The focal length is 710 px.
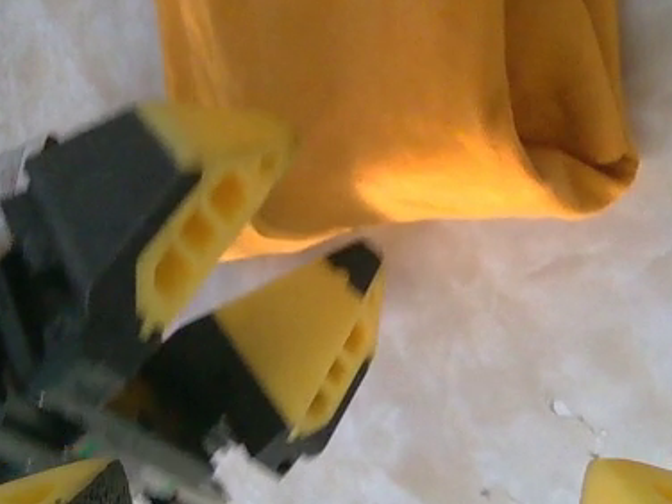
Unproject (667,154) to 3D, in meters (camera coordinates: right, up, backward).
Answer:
(0.090, 0.026, -0.188)

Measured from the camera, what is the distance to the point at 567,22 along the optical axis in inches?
7.34

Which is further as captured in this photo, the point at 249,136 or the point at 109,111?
the point at 109,111

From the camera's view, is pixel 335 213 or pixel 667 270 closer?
pixel 667 270

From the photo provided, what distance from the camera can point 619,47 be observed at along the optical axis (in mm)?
191

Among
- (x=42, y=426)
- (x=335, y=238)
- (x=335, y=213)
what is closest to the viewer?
(x=42, y=426)

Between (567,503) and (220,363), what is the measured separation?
0.123m

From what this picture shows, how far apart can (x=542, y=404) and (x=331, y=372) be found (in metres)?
0.070

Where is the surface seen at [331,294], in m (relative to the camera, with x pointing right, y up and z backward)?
(-0.001, -0.014, -0.231)

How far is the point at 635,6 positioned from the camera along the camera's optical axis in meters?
0.187

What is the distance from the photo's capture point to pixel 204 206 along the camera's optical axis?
0.549 feet

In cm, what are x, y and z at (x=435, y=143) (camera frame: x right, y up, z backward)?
(2.4, 2.7, -17.1)

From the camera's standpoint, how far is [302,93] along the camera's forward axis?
9.07 inches

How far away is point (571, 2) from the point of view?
186mm

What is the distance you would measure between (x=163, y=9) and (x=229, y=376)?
18.1 centimetres

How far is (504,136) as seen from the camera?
0.524 feet

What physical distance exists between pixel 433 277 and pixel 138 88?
0.749ft

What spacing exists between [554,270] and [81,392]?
0.466ft

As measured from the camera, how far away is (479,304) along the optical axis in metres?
0.244

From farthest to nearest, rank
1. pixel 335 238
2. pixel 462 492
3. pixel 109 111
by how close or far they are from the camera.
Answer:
pixel 109 111 → pixel 335 238 → pixel 462 492

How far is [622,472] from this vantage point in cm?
8.4

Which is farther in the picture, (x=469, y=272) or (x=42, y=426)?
(x=469, y=272)

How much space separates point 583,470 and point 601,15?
0.139 metres
